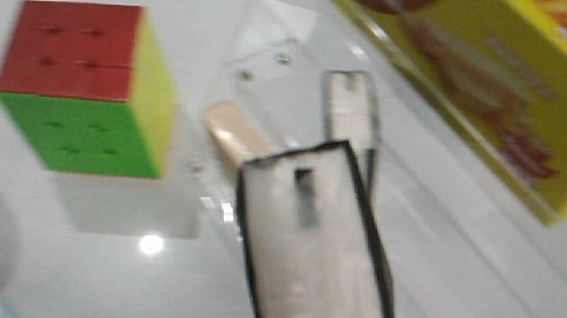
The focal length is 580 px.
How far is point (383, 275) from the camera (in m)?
0.10
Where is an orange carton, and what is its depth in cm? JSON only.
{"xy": [555, 84], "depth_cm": 23.7}
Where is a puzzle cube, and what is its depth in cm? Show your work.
Location: (84, 84)
Edge pixels: (79, 171), (90, 4)
Size in the image = sqrt((90 - 79)**2 + (171 - 4)**2) = 167 px
Real size ~ 12.1 cm
Distance from the camera = focal length * real size / size in the image = 580 * 12.1 / 167 = 42.0 cm
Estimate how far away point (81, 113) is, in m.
0.39
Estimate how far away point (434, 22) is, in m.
0.28
